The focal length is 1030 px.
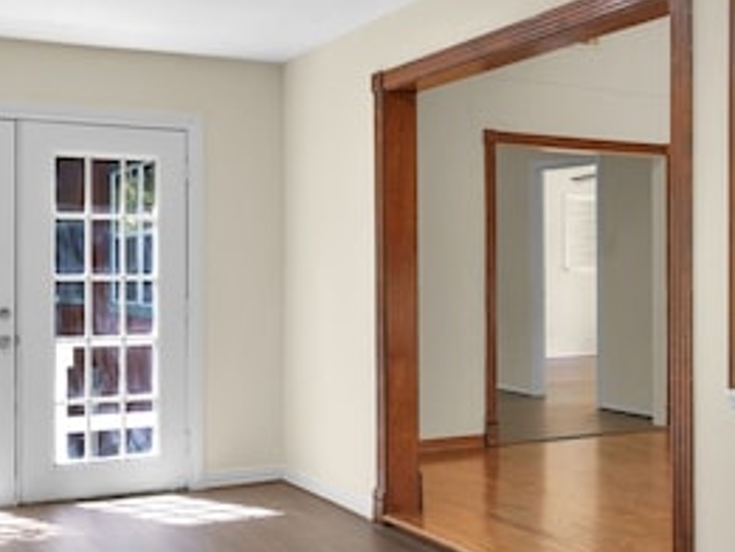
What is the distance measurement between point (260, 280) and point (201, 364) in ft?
1.98

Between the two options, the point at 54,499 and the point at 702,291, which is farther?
the point at 54,499

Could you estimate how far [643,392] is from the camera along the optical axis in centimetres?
834

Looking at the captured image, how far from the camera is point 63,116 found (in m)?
5.45

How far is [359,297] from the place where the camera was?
523 centimetres

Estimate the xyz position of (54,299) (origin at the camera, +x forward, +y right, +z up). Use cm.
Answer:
(542, -165, -13)

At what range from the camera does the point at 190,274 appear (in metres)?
5.79

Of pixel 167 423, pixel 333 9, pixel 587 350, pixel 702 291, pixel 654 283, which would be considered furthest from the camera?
pixel 587 350

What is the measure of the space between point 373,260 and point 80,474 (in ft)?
6.55

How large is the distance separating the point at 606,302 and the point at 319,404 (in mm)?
3865

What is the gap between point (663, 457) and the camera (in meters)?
6.55

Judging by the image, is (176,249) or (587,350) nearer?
(176,249)

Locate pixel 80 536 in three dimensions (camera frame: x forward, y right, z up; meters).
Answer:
(4.72, -1.33, -1.21)

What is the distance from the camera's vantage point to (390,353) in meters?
4.99

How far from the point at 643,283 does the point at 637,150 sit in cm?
153

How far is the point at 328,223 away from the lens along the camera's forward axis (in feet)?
18.2

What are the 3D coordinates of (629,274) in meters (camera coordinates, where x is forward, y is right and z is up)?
(8.52, 2.16, 0.01)

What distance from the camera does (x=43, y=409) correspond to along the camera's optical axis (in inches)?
212

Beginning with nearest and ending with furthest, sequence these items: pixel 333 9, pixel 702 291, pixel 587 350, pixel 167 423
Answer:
pixel 702 291
pixel 333 9
pixel 167 423
pixel 587 350

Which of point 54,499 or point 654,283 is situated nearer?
point 54,499

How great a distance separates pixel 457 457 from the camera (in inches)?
259

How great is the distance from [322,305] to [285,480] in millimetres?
1114

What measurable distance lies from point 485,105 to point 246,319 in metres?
2.10
